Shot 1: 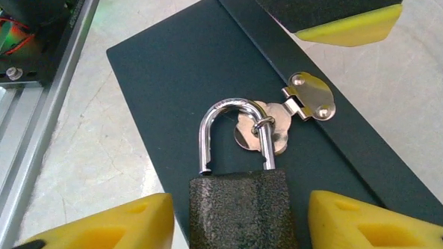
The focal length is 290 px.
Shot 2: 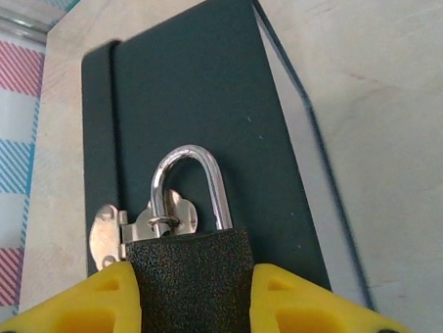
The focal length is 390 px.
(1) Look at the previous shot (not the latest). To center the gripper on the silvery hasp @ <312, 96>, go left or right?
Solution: right
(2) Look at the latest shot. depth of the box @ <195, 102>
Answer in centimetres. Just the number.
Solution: 13.2
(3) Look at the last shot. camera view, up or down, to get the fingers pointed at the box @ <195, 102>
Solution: up
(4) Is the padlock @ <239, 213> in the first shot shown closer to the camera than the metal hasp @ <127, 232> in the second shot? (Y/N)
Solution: Y
